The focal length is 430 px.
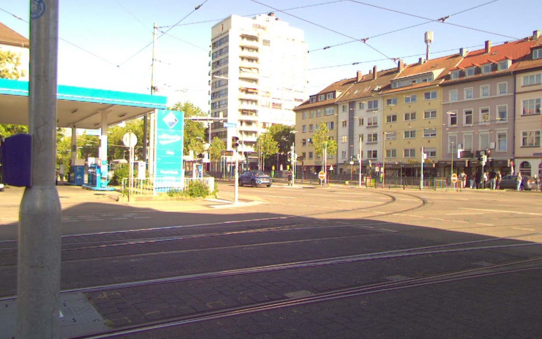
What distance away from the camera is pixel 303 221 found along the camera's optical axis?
11211 mm

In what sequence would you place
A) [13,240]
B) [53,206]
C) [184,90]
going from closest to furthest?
[13,240]
[53,206]
[184,90]

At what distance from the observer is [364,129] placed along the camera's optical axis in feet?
255

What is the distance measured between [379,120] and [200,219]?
67.8 meters

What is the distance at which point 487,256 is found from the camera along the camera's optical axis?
7.31 meters

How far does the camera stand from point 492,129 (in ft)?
198

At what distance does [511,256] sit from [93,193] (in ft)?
55.7

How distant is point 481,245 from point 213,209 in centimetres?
860

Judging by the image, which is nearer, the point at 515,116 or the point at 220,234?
the point at 220,234

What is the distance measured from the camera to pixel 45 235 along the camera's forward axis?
7886mm

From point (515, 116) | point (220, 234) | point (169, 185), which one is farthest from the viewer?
point (515, 116)

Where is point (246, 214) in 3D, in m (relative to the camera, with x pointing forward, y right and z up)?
(12.63, -0.74, -1.27)

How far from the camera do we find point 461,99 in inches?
2506

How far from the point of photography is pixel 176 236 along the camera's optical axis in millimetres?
8065

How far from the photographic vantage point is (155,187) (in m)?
19.2

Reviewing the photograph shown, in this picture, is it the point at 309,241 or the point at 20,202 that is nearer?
the point at 309,241

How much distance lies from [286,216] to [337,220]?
167cm

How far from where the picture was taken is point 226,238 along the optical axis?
8.14m

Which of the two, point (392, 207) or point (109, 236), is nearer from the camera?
point (109, 236)

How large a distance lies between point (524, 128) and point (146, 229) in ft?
196

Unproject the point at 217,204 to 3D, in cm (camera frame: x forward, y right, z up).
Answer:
(1691, -216, -134)

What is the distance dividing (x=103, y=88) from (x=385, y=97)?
61.4 meters

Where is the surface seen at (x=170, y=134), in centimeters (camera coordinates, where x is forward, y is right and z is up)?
(1954, -469, 156)
